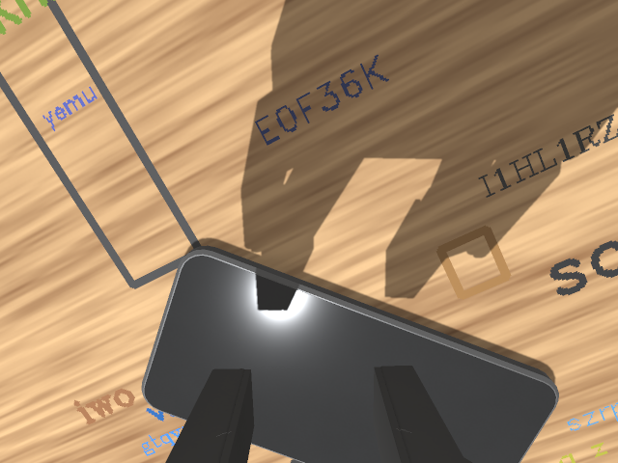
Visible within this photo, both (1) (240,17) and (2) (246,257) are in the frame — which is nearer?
(1) (240,17)

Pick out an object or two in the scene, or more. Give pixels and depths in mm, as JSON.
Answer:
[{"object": "phone", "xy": [330, 366], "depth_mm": 166}]

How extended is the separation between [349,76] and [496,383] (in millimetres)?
130

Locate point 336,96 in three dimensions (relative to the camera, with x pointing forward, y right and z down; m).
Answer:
(0.148, 0.010, -0.048)

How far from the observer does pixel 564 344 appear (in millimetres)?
166

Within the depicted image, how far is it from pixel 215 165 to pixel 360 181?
0.06 meters

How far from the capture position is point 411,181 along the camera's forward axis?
15.4 cm

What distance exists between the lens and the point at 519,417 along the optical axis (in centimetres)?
16.6

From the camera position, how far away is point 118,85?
0.496 feet

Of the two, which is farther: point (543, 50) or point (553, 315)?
point (553, 315)

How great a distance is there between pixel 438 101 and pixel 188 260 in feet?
0.35

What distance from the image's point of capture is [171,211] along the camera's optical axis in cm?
16.2

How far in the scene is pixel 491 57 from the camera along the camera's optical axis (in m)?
0.14

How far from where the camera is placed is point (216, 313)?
0.534 feet

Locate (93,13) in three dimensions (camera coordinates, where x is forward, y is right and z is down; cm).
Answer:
(14.6, -7.5, -7.6)

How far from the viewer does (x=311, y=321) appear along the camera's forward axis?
16.1 centimetres

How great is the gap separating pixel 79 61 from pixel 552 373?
218mm
